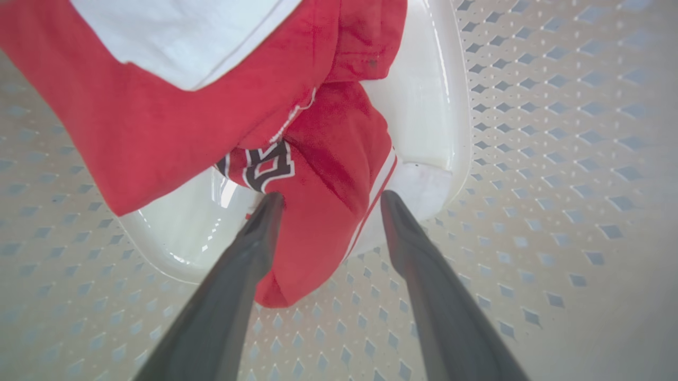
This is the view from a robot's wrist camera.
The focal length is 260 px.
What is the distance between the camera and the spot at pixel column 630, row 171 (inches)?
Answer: It's 4.3 in away.
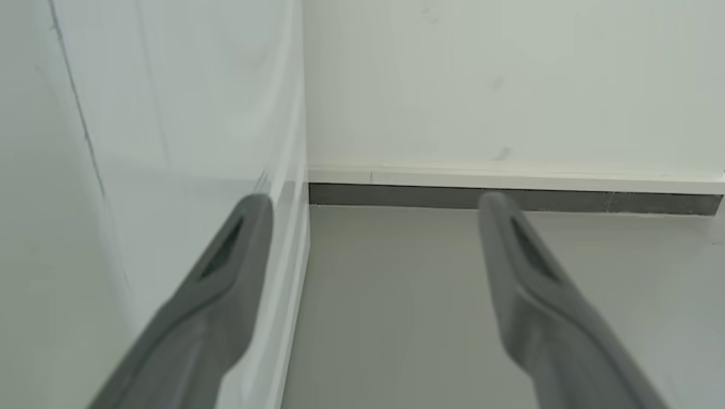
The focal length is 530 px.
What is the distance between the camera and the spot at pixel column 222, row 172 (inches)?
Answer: It's 12.4 in away.
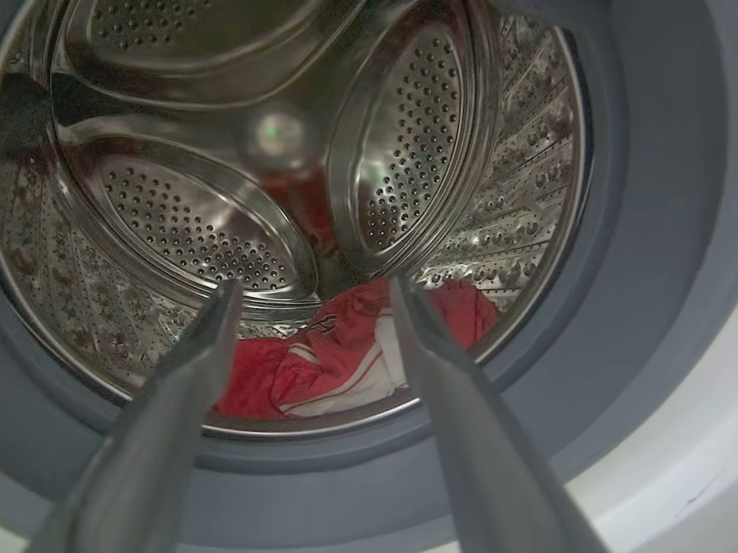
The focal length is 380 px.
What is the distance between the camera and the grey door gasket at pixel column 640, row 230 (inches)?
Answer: It's 8.4 in away.
